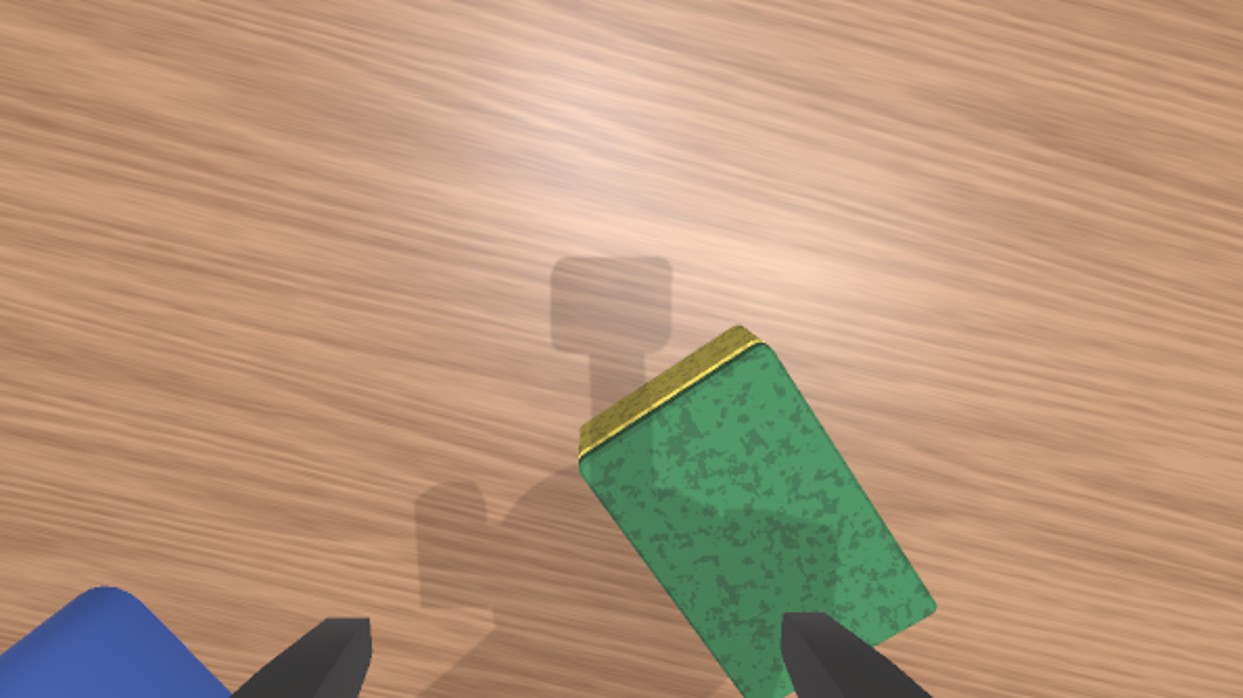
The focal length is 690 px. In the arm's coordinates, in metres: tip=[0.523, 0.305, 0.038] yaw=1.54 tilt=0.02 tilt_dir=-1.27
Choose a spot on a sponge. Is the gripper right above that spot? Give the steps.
Sponge: pixel (746, 510)
Where the gripper would land: (581, 442)
Gap right in the picture ≈ 0.041 m
Gap up in the picture ≈ -0.007 m
Picture right, in the arm's axes = (cos(yaw), sin(yaw)) = (cos(1.54), sin(1.54)) = (0.031, 1.000)
Picture up, in the arm's axes = (-sin(yaw), cos(yaw)) = (-1.000, 0.031)
Move = gap right * picture right + gap up * picture up = 0.041 * (0.031, 1.000) + (-0.007) * (-1.000, 0.031) = (0.008, 0.041) m
Goal = tip + move = (0.523, 0.305) + (0.008, 0.041) = (0.531, 0.346) m
Length of the move = sqrt(0.008^2 + 0.041^2) = 0.042 m
Lined up (within 0.02 m)? 0.042 >= 0.02, so no
